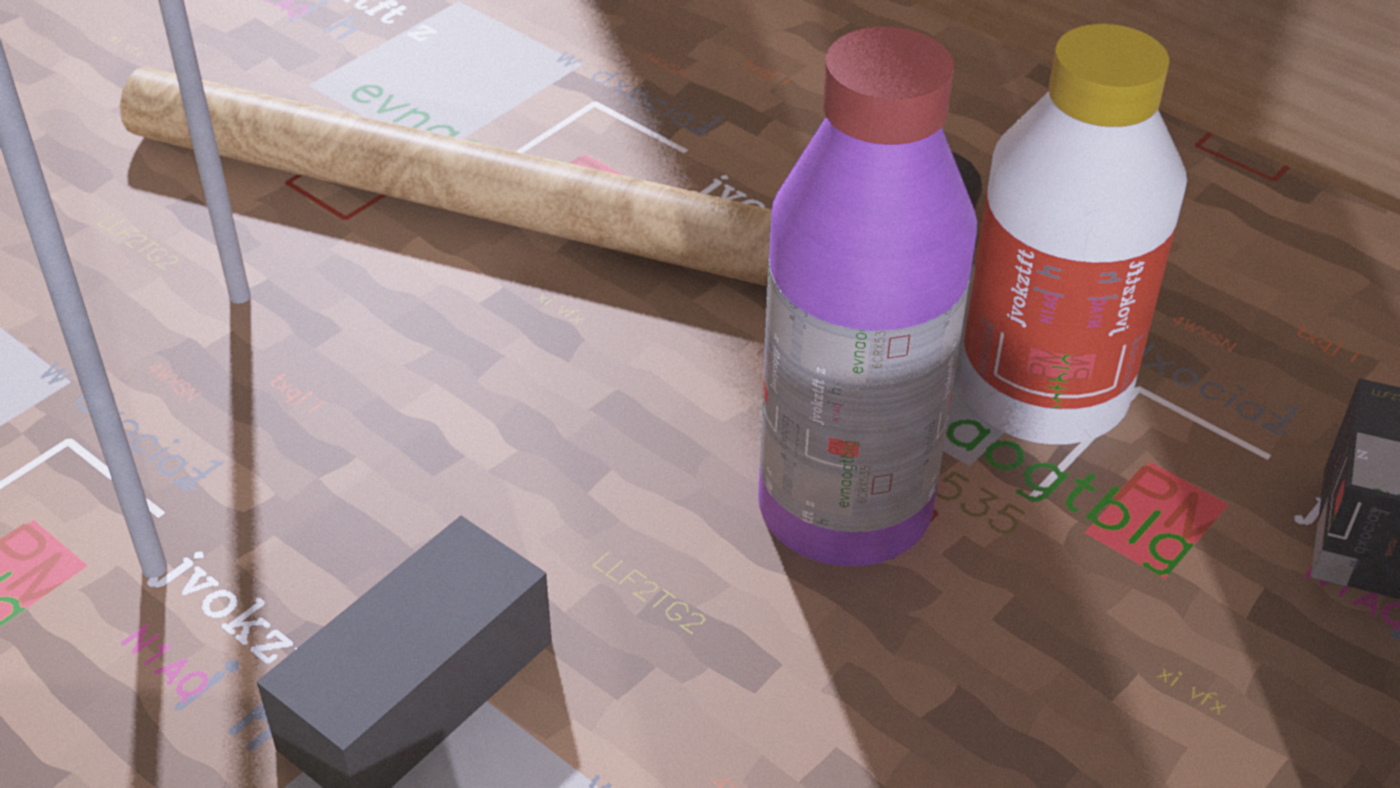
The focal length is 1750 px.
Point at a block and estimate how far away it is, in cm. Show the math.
Position in the image: (408, 660)
Endpoints: (290, 761), (532, 563)
Size in pixels = √((532 − 290)² + (761 − 563)²) = 313 px
Physical size ≈ 7.9 cm
Distance from the camera = focal length × physical size ÷ size in pixels = 1750 × 7.9 ÷ 313 = 44.2 cm
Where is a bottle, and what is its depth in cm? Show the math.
Position in the image: (865, 307)
Endpoints: (768, 282), (964, 310)
Size in pixels = √((964 − 768)² + (310 − 282)²) = 198 px
Physical size ≈ 5.0 cm
Distance from the camera = focal length × physical size ÷ size in pixels = 1750 × 5.0 ÷ 198 = 44.2 cm
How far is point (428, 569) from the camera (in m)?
0.459
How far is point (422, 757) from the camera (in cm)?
45.1
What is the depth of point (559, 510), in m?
0.514
